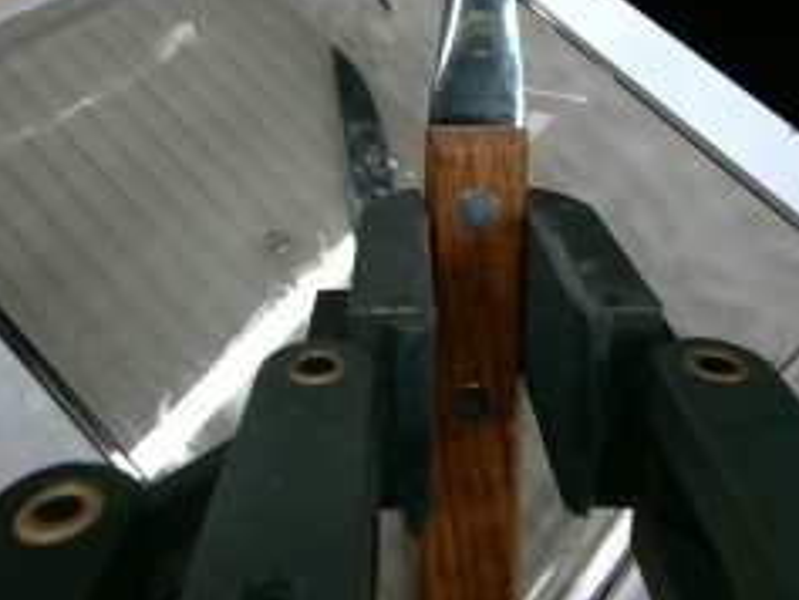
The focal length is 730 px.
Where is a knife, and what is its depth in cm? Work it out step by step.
Position in the image: (477, 139)
Edges: (425, 197), (523, 199)
Apparent size = sqrt((523 - 425)**2 + (199 - 197)**2) = 98 px
Real size ~ 1.2 cm
Depth = focal length * real size / apparent size = 730 * 1.2 / 98 = 8.9 cm
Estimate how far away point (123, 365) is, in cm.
20.5
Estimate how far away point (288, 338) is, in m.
0.219
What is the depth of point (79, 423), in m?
0.195
